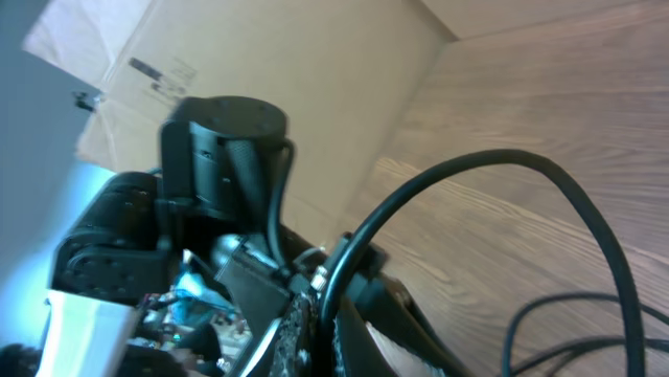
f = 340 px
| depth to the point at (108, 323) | 24 centimeters |
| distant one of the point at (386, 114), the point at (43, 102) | the point at (43, 102) |
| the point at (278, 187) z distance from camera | 21 centimeters |
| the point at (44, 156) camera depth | 313 centimeters |
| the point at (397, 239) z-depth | 76 centimeters |
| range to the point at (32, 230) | 324 centimeters |
